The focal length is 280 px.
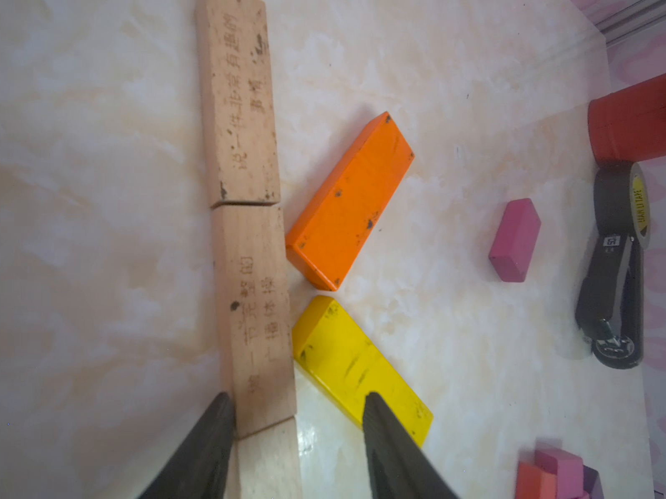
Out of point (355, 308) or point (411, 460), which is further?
point (355, 308)

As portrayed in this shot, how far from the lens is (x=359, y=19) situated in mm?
160

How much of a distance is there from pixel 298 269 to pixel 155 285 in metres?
0.058

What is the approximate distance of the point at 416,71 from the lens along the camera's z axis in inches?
7.45

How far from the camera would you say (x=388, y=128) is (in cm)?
14.7

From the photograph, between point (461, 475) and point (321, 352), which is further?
point (461, 475)

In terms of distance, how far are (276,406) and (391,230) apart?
0.347 feet

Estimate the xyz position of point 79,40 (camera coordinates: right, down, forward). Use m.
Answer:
(-0.082, -0.064, 0.080)

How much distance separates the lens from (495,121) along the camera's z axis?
9.95 inches

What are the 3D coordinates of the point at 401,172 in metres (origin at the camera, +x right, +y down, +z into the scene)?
(0.035, -0.038, 0.152)

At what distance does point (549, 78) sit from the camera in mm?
337

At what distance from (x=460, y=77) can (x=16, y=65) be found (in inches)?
9.84

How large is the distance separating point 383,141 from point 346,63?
47mm

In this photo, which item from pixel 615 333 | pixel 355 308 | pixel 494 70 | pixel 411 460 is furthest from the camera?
pixel 615 333

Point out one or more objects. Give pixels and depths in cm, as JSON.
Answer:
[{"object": "orange block", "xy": [349, 203], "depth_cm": 12.9}, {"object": "yellow block", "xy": [344, 359], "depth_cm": 12.0}]

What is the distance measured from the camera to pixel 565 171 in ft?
1.142

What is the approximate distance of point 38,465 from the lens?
6.9 centimetres

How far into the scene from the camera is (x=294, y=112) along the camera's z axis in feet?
0.426
